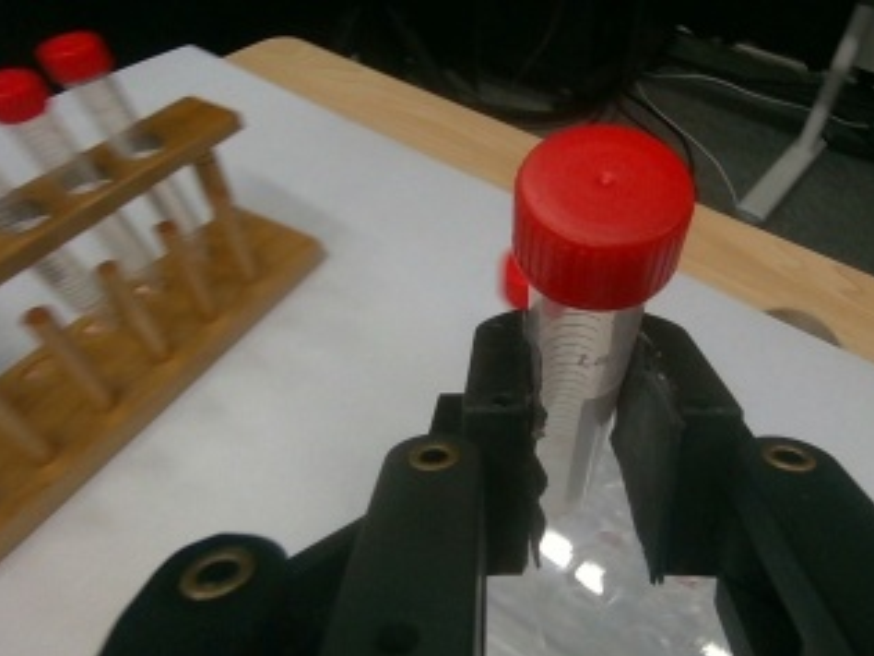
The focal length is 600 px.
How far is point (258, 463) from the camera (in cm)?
26.6
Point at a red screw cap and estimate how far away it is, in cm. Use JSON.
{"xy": [6, 92], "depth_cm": 21.5}
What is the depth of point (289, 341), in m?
0.312
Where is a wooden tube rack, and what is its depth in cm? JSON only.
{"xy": [40, 424], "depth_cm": 25.6}
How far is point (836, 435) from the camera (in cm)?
28.5
